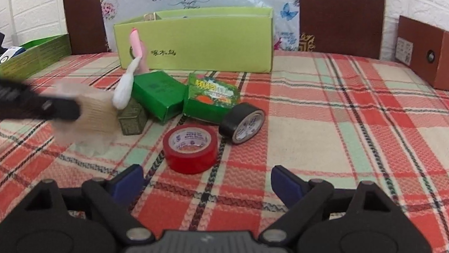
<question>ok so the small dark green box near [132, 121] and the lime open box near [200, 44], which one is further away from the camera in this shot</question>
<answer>the lime open box</answer>
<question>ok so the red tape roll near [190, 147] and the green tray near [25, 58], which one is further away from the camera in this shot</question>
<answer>the green tray</answer>
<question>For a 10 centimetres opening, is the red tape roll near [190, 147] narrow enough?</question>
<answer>yes</answer>
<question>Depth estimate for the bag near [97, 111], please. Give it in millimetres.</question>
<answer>196 millimetres</answer>
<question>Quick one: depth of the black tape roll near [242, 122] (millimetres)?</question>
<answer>203 millimetres</answer>
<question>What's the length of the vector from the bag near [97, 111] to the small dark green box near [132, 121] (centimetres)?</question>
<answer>4.3 centimetres</answer>
